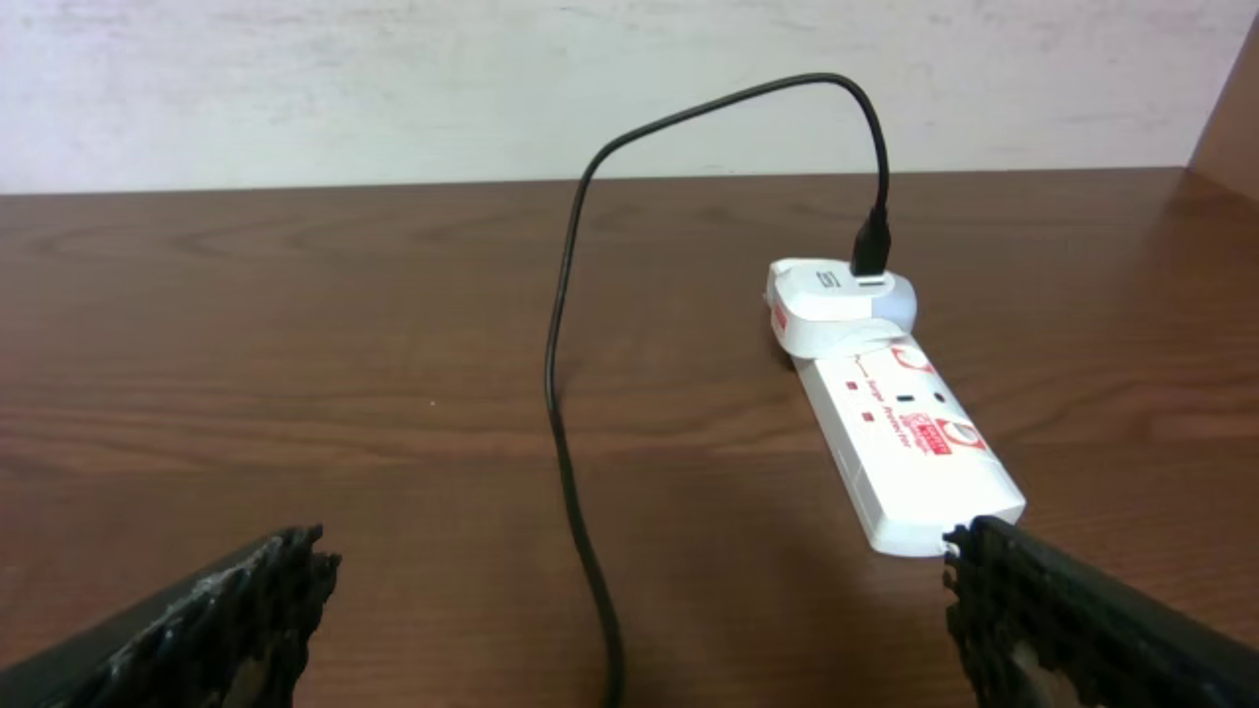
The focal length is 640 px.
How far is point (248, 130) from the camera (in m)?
0.545
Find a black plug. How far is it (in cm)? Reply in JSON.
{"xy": [872, 246], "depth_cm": 32.0}
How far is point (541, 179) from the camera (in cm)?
58.2
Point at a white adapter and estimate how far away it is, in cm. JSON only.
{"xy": [925, 474], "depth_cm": 25.9}
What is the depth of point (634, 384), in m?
0.350
